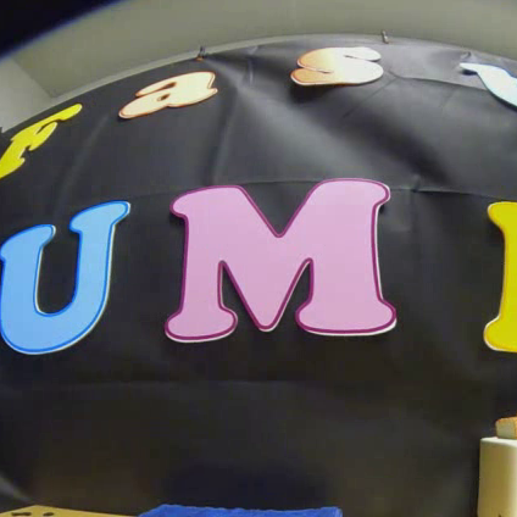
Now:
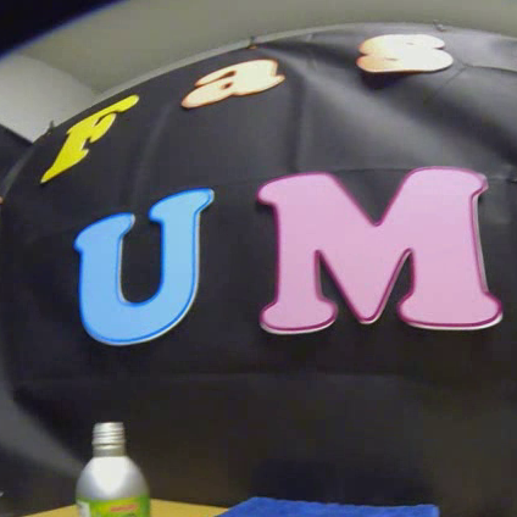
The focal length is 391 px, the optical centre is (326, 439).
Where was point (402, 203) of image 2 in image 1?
[306, 214]
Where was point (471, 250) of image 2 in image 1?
[369, 259]
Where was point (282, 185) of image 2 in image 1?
[195, 198]
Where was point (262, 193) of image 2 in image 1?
[176, 205]
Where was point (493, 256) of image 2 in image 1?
[391, 264]
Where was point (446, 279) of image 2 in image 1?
[344, 287]
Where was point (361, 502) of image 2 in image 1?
[266, 507]
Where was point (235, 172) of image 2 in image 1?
[155, 184]
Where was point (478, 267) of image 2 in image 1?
[375, 275]
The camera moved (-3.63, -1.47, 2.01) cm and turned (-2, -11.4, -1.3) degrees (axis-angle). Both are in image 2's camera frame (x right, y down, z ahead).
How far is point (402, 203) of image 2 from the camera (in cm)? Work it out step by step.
Match in image 1: (306, 214)
Lens distortion: too large to triangulate
Depth ≈ 50.4 cm
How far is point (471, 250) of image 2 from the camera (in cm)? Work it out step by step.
Match in image 1: (369, 259)
Lens distortion: too large to triangulate
Depth ≈ 50.7 cm
